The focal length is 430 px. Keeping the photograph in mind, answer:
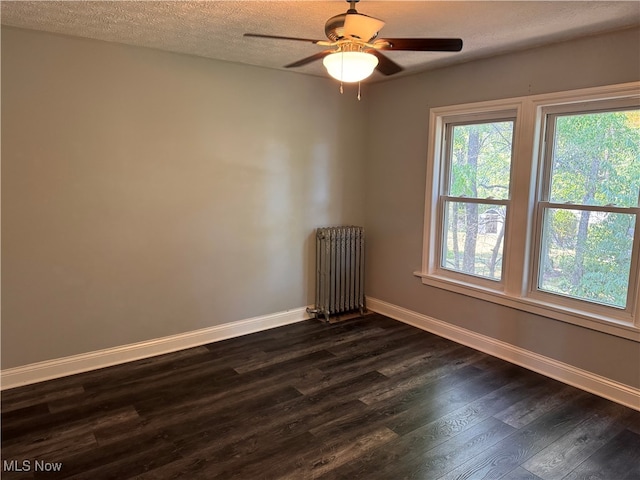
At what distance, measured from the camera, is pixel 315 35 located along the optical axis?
288 cm

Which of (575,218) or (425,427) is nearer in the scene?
(425,427)

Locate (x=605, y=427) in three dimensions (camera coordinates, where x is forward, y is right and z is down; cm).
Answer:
(265, 174, 114)

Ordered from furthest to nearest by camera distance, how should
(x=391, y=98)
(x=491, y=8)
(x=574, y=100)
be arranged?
(x=391, y=98), (x=574, y=100), (x=491, y=8)

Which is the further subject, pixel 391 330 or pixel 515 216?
pixel 391 330

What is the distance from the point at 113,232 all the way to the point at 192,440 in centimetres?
168

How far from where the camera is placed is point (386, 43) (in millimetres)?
2102

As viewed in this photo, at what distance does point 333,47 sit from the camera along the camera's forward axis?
2248 mm

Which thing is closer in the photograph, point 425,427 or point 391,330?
point 425,427

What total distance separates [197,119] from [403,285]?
251cm

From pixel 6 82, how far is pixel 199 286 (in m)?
1.97

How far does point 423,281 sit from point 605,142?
1.89m

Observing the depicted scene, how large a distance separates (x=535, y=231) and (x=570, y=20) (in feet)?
4.80

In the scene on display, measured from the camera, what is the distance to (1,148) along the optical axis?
2.83 metres

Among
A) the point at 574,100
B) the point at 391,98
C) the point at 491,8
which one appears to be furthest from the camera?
the point at 391,98

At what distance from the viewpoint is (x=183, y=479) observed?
85.2 inches

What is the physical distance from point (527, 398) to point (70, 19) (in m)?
3.83

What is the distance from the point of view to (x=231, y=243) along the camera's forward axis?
12.7 feet

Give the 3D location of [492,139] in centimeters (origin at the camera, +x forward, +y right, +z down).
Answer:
(364, 145, -84)

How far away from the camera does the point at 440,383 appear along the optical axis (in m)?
3.17

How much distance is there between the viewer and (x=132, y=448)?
2402 mm

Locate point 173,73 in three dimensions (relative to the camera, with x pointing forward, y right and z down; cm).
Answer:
(340, -115, -131)

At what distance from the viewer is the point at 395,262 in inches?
177
